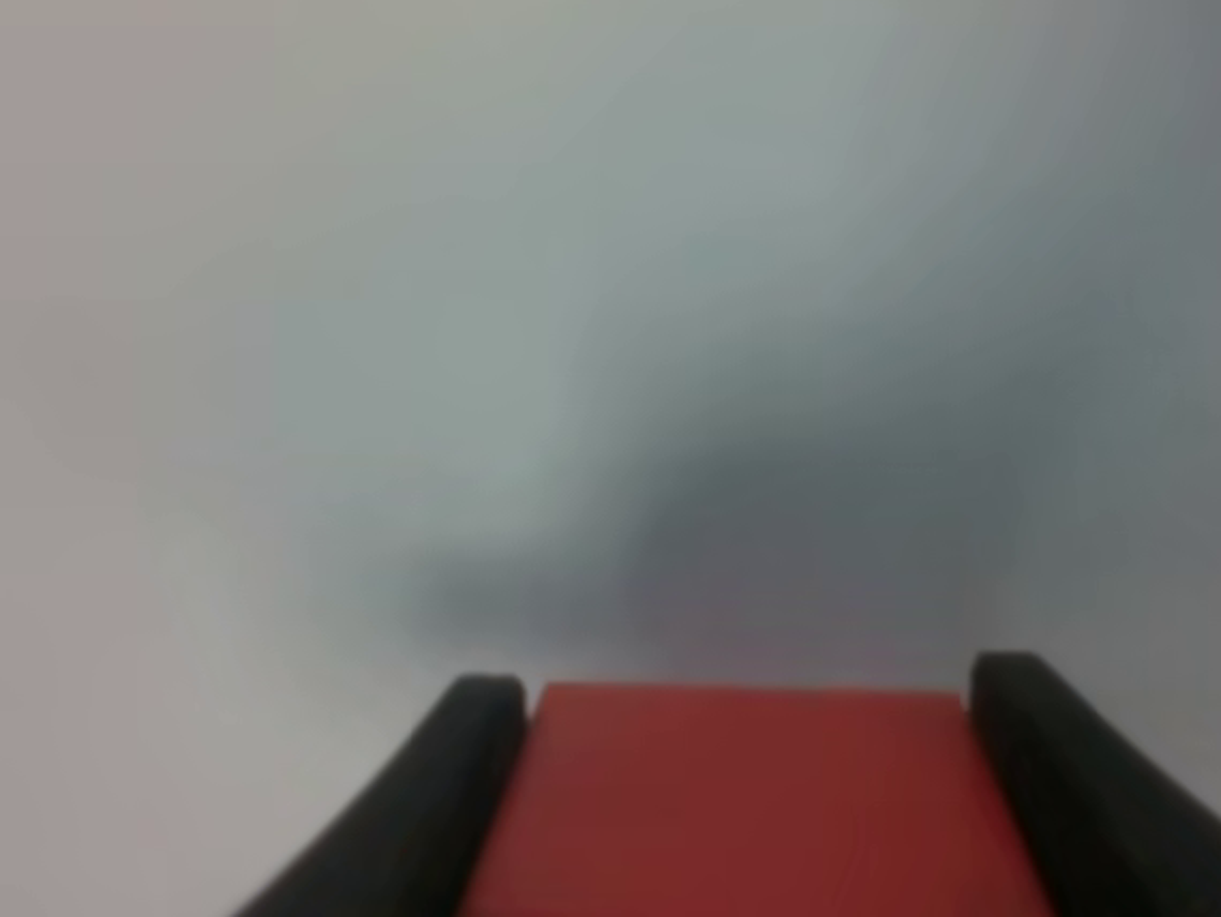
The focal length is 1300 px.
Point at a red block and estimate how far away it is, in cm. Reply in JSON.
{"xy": [658, 800], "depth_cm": 10.5}
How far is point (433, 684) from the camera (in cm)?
15.6
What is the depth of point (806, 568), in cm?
15.1
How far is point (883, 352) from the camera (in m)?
0.15
